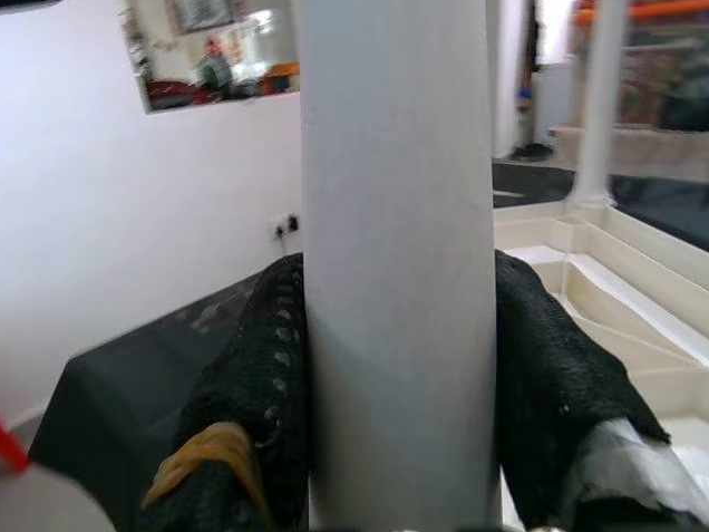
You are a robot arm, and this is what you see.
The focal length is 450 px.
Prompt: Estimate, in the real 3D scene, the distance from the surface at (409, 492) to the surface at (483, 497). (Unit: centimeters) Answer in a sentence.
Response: distance from the surface at (409, 492) to the surface at (483, 497) is roughly 1.3 cm

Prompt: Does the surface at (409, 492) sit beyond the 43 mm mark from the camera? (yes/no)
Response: yes

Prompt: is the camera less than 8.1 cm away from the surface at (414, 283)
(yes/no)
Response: yes

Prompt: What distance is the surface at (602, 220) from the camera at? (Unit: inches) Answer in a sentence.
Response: The distance between the lens and the surface at (602, 220) is 20.7 in.

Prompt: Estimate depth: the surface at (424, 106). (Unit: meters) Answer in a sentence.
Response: The surface at (424, 106) lies at roughly 0.062 m from the camera.

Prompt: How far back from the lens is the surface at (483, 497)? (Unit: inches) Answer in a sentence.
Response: The surface at (483, 497) lies at roughly 2.8 in from the camera.

